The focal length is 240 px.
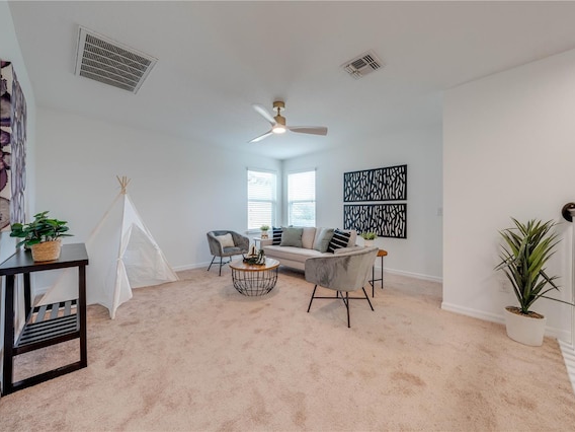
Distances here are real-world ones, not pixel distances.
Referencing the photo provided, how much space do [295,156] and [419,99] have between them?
339 centimetres

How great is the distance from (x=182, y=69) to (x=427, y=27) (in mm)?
2220

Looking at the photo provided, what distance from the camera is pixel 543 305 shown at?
227 centimetres

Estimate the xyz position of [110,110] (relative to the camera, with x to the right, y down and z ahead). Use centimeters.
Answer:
(-250, -150, 344)

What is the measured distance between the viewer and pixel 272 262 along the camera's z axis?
3.42 meters

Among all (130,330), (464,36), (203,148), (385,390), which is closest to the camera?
(385,390)

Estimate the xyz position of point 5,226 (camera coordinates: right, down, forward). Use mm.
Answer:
(-1912, 73, 1653)

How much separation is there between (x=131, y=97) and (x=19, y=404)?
122 inches

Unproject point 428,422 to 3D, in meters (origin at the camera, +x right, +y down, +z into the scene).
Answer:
(0.79, 1.15, 1.34)

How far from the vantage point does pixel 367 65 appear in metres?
2.34

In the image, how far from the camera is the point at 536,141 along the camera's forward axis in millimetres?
2304

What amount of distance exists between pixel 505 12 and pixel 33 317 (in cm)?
444

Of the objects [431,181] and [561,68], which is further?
[431,181]

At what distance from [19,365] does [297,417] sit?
6.99 ft

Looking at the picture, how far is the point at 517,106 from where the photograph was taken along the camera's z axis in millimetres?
2380

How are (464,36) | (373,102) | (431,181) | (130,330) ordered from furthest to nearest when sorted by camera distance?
(431,181) > (373,102) > (130,330) > (464,36)

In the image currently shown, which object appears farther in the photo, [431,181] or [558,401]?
[431,181]

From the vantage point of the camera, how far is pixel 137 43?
207 cm

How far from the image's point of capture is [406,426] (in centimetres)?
131

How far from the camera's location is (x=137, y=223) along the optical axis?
3.37 meters

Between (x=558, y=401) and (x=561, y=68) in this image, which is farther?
(x=561, y=68)

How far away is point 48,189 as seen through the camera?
3.44 metres

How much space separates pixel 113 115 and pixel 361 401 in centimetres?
457
